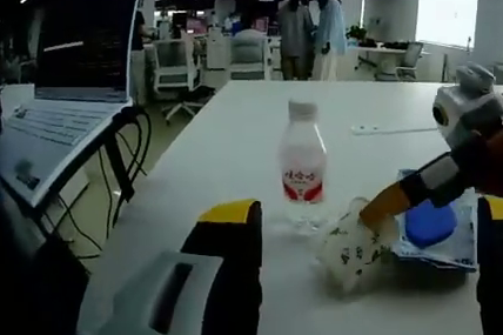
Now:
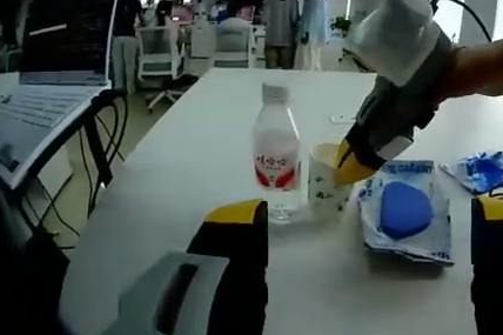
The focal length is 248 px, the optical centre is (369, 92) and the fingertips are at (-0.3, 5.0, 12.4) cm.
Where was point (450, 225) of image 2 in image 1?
[473, 231]
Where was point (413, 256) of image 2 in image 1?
[438, 263]
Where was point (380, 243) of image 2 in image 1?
[406, 252]
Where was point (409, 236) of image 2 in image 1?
[434, 244]
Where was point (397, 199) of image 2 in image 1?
[421, 207]
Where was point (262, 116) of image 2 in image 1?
[289, 133]
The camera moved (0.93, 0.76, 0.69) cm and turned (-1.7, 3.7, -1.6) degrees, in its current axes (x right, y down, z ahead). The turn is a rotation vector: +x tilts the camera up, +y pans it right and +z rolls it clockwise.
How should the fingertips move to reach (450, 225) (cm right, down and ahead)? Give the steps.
In image 1: (473, 231)
Lens distortion: too large to triangulate
Depth ~ 28.1 cm
Right of the camera ~ 10.6 cm
Down from the camera ~ 17.4 cm
Offset = (right, down, depth) - fingertips = (10.6, 17.4, 28.1) - (-0.3, 5.0, 12.4) = (10.9, 12.4, 15.7) cm
If I closed now, would that point be between the fingertips? no
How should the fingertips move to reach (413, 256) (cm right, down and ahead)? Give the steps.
In image 1: (438, 263)
Lens distortion: too large to triangulate
Depth ~ 22.5 cm
Right of the camera ~ 4.8 cm
Down from the camera ~ 17.9 cm
Offset = (right, down, depth) - fingertips = (4.8, 17.9, 22.5) - (-0.3, 5.0, 12.4) = (5.1, 12.9, 10.1) cm
If I closed now, would that point be between the fingertips? no
